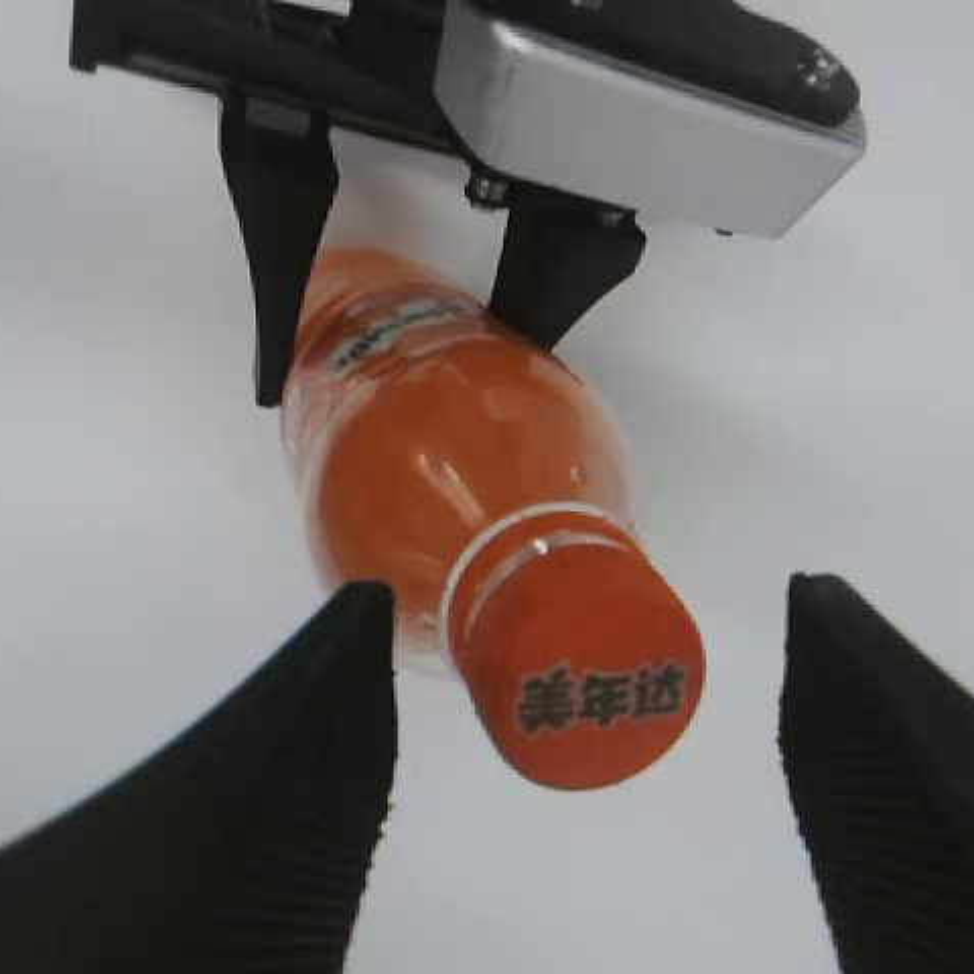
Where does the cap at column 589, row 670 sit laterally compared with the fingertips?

I'd say 1 millimeter left.

